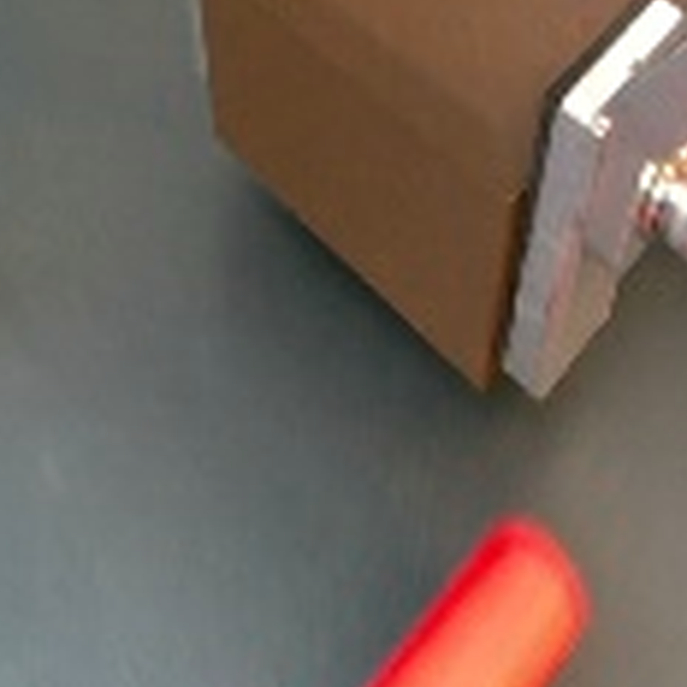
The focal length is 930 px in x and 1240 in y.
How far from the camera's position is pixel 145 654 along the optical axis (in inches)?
5.04

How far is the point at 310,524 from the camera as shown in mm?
138

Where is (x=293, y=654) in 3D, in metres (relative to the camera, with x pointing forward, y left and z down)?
(0.128, 0.007, 0.032)

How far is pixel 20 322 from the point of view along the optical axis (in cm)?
15.6

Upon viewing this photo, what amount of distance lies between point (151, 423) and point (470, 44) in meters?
0.066

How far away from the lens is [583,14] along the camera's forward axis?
0.463 feet

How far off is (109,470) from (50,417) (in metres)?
0.013

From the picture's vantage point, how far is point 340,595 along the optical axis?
133mm

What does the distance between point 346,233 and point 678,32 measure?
0.198 ft

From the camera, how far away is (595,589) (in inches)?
5.25

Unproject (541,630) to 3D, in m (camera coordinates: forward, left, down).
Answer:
(0.113, -0.024, 0.026)

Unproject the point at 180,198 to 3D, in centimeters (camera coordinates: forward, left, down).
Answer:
(17.0, 3.0, -2.0)

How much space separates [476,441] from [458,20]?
48 mm

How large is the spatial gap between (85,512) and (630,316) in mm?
92

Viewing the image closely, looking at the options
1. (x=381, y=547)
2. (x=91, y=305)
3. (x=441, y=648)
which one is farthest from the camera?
(x=91, y=305)

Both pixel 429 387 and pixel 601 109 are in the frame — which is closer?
pixel 601 109

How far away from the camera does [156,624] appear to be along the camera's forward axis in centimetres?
13.0

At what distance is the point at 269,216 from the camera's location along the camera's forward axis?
167 millimetres

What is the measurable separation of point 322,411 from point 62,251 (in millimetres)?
53

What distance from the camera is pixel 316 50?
13.9 cm

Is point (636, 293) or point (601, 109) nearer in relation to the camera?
point (601, 109)

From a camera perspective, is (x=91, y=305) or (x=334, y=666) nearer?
(x=334, y=666)

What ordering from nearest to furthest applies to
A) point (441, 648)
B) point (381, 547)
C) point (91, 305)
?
point (441, 648) < point (381, 547) < point (91, 305)
